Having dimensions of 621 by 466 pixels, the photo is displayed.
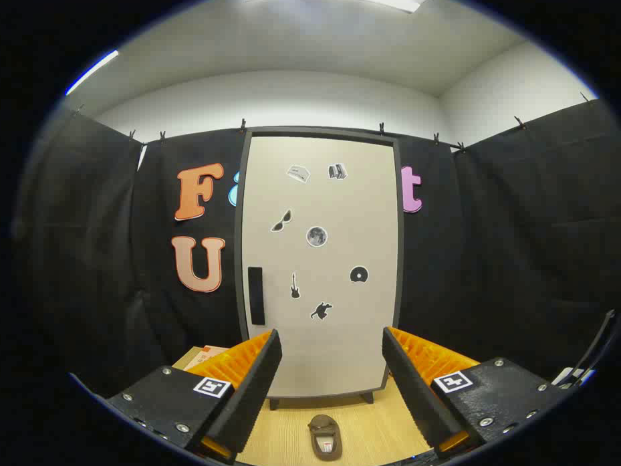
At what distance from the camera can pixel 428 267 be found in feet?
3.312

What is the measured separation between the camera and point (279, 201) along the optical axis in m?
0.458

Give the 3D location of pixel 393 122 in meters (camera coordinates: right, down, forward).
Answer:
(0.648, -1.044, 1.473)

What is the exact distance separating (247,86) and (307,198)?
1.658 metres

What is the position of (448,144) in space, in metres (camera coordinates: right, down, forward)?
(0.864, -0.671, 1.093)

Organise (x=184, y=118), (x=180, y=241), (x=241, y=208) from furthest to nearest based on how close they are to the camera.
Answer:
1. (x=184, y=118)
2. (x=180, y=241)
3. (x=241, y=208)

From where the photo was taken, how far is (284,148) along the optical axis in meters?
0.466

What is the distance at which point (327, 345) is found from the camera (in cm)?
45.3

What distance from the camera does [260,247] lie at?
45.2cm

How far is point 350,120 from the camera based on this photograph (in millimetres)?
1427

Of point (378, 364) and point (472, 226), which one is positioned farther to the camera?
point (472, 226)

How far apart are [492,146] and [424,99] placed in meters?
1.193

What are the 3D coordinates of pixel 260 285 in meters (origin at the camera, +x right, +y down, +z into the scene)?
(-0.102, 0.119, 0.421)

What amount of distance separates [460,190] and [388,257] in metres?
0.987

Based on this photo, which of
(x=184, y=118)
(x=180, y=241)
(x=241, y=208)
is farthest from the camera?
(x=184, y=118)

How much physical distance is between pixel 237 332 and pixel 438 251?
3.727 ft

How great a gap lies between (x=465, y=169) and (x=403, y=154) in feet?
1.345

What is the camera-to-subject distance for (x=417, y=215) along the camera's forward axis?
3.411ft

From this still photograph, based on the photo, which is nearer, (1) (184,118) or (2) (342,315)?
(2) (342,315)

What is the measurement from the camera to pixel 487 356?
2.219 feet

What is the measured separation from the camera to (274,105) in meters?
1.362

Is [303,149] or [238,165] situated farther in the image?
[238,165]

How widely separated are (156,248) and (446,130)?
242.9 centimetres
